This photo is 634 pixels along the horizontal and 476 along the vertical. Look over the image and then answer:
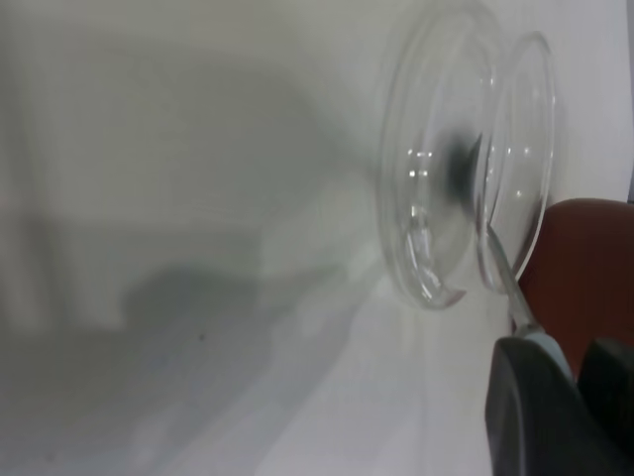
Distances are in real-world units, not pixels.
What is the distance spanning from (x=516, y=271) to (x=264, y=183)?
20.1 cm

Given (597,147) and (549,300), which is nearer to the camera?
(549,300)

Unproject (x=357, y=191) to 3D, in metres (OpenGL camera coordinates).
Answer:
(0.008, 0.013, -0.147)

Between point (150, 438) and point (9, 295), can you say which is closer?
point (9, 295)

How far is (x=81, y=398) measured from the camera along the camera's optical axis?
0.091 metres

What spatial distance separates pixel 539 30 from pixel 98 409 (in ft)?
0.833

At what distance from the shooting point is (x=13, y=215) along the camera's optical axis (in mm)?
76

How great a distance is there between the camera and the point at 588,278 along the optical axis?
275 millimetres

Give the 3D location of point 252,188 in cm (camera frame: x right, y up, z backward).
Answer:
(-1.3, 1.0, -11.3)

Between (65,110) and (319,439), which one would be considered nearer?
(65,110)

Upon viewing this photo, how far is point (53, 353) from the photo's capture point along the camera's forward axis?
3.33 inches

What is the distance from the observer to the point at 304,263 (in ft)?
0.434

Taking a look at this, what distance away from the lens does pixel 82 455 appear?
9.3 centimetres

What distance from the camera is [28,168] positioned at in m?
0.076

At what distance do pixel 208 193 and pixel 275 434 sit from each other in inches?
2.38

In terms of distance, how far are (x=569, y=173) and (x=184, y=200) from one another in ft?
1.132

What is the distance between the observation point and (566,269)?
0.922ft

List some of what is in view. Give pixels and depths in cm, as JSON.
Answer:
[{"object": "red cup", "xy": [584, 269], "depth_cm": 27.6}, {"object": "lid", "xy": [436, 198], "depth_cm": 19.3}]
